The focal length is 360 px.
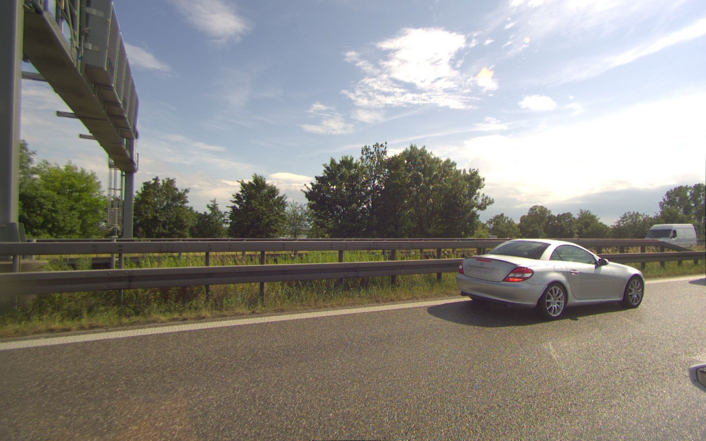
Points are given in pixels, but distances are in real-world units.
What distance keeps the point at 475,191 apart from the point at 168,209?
33.8 m

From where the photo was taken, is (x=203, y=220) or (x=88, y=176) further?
(x=203, y=220)

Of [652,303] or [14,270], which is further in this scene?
[652,303]

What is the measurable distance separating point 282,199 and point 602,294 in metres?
36.1

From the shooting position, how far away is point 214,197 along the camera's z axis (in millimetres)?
76632

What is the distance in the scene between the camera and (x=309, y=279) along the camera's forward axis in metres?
7.86

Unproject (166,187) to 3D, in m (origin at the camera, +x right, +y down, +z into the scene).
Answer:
(-20.63, -3.78, 39.49)

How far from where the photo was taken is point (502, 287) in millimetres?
5678

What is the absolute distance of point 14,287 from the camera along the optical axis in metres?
5.02

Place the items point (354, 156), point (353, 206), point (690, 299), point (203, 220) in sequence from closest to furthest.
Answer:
point (690, 299)
point (353, 206)
point (354, 156)
point (203, 220)

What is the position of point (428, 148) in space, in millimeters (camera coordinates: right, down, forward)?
(7791, -7603, 38467)

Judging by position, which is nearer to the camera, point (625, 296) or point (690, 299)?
point (625, 296)

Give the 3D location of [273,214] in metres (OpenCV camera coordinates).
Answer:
(-8.69, -0.88, 38.13)

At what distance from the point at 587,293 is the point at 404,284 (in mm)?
3488

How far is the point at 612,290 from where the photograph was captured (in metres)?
6.87

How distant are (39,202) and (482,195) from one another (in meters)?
40.6

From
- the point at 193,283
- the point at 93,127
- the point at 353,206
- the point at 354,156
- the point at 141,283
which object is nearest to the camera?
the point at 141,283

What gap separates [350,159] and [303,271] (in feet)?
96.0

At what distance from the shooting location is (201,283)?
258 inches

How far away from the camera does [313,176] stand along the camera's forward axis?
1383 inches

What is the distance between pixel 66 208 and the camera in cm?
2854

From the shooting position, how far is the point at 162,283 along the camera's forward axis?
591 centimetres

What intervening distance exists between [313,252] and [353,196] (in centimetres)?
2594
